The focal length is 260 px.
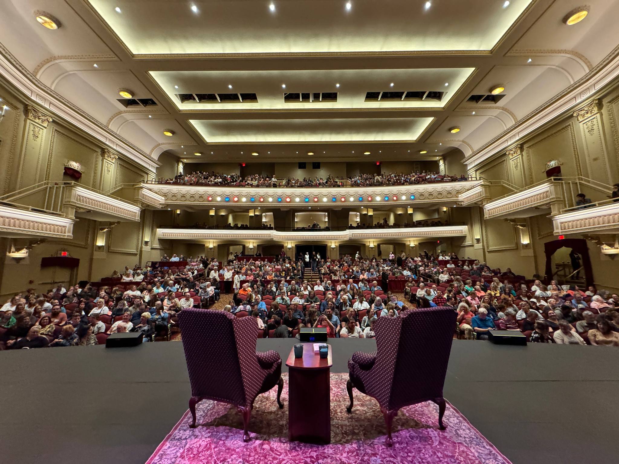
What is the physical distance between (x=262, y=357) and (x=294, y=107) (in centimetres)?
1152

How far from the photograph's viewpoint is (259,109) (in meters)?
11.4

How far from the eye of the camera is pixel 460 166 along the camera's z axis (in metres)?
15.6

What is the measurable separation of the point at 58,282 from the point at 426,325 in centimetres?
1160

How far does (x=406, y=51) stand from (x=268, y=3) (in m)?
4.41

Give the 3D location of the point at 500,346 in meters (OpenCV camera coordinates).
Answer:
(2.49, 1.50, 3.40)

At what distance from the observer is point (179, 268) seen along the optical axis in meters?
12.2

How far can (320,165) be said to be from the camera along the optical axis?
19.4 metres

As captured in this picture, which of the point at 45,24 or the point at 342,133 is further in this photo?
the point at 342,133

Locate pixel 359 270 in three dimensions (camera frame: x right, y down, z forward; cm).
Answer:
(217, 170, 1140)

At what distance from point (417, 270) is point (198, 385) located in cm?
1126

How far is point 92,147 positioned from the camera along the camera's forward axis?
10.4 metres

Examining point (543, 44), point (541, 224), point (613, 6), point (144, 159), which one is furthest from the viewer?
point (144, 159)

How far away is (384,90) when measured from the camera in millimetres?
10578

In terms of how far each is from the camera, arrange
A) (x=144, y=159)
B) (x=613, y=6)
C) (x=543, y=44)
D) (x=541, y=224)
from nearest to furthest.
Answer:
(x=613, y=6) < (x=543, y=44) < (x=541, y=224) < (x=144, y=159)

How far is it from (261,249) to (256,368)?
16.4 m

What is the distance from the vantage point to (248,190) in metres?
15.2

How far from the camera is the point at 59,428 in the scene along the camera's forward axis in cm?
185

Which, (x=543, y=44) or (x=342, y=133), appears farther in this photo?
(x=342, y=133)

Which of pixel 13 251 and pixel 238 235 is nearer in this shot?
pixel 13 251

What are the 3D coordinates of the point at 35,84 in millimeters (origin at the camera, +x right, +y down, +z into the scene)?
(-8107, -4373, 7707)

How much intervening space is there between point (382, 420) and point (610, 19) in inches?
440

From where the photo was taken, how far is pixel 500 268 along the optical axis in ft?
39.3
